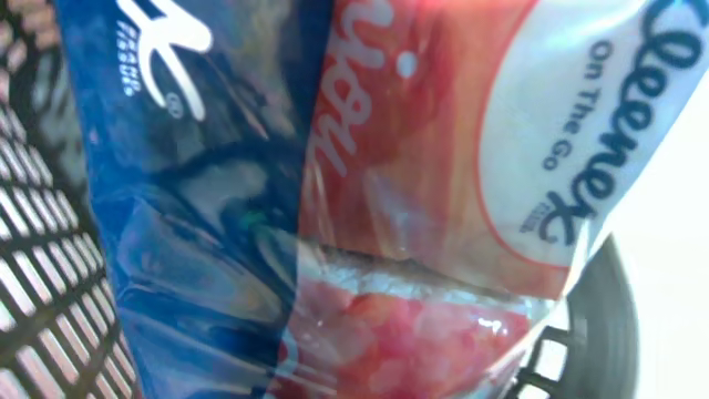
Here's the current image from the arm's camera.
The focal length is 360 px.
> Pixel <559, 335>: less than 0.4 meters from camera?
Yes.
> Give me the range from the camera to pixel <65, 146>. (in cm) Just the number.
29.2
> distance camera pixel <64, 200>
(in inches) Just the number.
10.7
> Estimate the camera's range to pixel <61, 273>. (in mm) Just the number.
209
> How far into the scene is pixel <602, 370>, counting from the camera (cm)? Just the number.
23.5
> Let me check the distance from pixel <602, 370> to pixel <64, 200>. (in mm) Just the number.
401
